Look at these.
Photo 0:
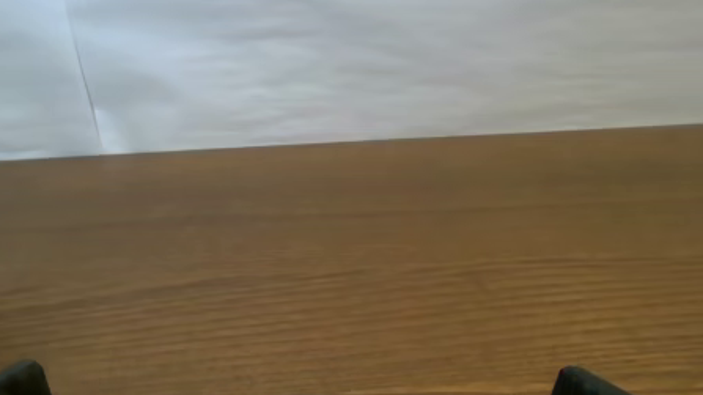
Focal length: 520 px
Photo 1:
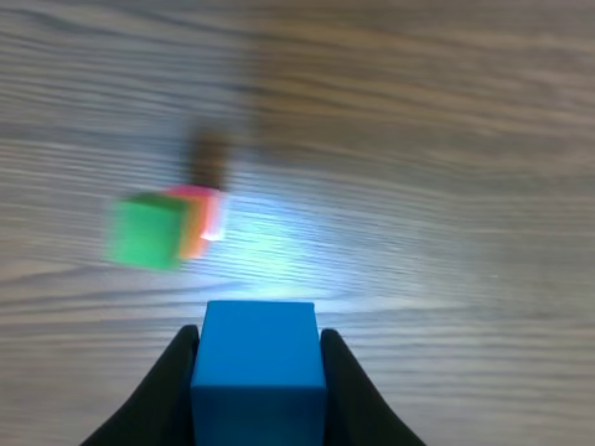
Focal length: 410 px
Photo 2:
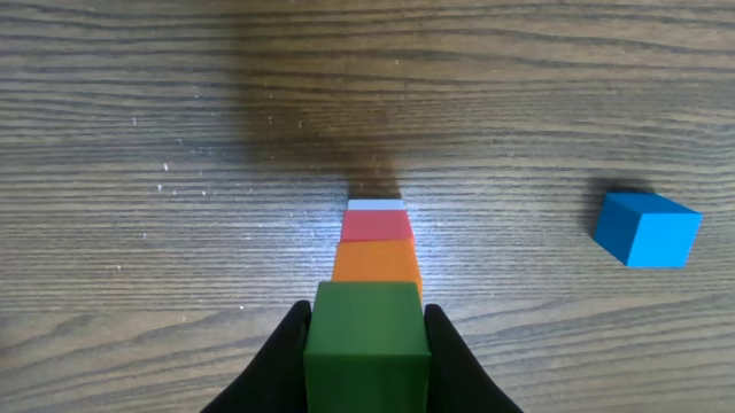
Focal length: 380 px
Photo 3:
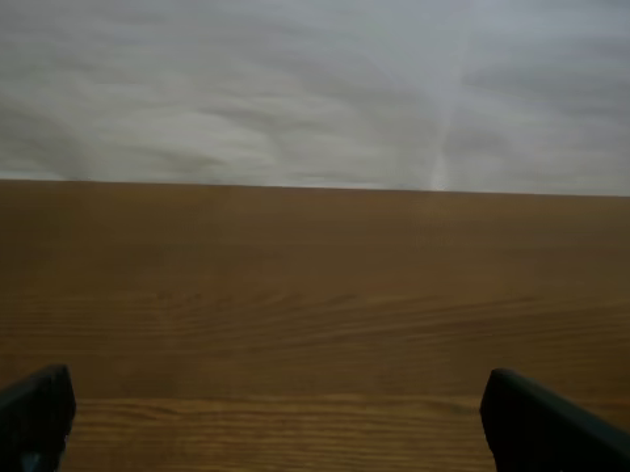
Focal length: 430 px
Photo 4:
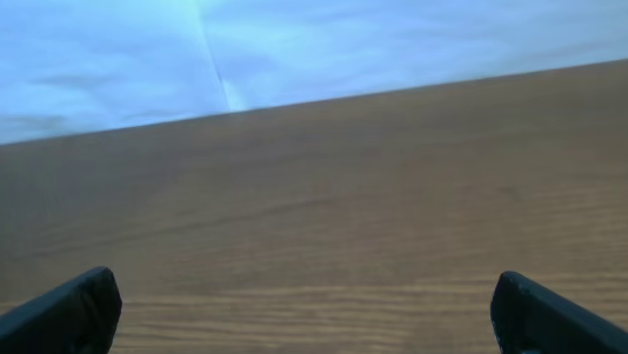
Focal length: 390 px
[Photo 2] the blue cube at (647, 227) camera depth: 15.8 cm.
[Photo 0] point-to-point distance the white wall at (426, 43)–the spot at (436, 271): 29.9 cm.
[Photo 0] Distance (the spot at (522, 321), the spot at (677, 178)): 30.9 cm.
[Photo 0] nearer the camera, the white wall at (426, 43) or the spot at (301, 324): The spot at (301, 324).
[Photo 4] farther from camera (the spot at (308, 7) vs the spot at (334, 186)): The spot at (308, 7).
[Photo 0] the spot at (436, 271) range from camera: 41.7 cm.
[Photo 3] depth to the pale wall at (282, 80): 57.2 cm.
